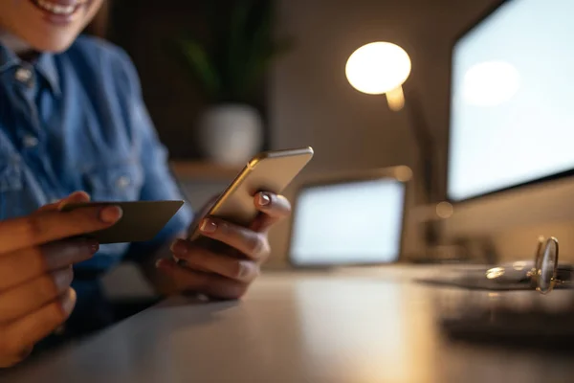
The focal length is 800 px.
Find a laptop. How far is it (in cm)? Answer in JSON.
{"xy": [349, 219], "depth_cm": 135.2}
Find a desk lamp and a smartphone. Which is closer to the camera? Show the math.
Desk lamp: pixel (389, 83), depth ≈ 134.1 cm
Smartphone: pixel (256, 182), depth ≈ 76.2 cm
Depths: 76.2 < 134.1
Closer: smartphone
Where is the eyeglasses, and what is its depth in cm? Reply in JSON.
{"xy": [546, 265], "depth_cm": 69.2}
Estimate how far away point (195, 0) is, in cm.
171.8
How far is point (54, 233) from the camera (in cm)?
69.4
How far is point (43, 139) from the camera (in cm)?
98.9
